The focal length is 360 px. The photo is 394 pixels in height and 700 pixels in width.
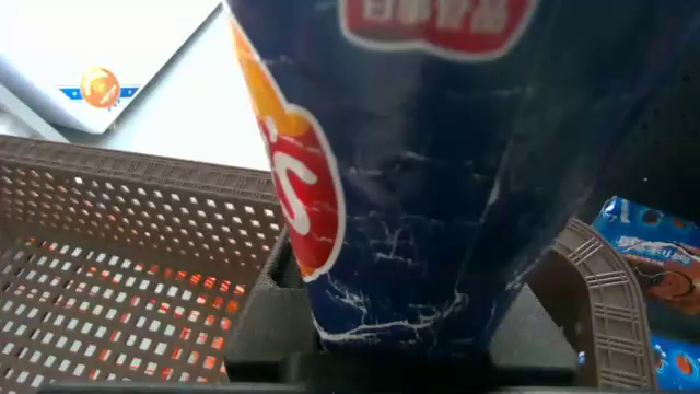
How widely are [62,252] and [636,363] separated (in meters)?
0.344

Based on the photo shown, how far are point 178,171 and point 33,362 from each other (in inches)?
6.23

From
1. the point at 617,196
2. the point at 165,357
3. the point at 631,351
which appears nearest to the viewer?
the point at 631,351

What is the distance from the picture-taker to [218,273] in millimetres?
238

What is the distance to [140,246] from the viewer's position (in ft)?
0.820

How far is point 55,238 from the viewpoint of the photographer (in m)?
0.266

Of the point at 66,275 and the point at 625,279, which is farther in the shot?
the point at 66,275

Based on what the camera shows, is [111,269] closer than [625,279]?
No

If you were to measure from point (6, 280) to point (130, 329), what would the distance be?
0.372 ft

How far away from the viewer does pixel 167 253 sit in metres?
0.243

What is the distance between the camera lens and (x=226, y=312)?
9.00 inches

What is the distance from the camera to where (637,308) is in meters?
0.134

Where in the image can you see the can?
[416,186]

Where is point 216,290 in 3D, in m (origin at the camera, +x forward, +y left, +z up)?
(0.237, 0.090, -0.057)

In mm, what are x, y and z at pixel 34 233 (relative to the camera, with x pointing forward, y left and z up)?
(268, 240, -22)

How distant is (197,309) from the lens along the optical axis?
0.231m

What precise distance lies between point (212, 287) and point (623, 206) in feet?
1.505

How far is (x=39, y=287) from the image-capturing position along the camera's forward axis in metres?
0.250
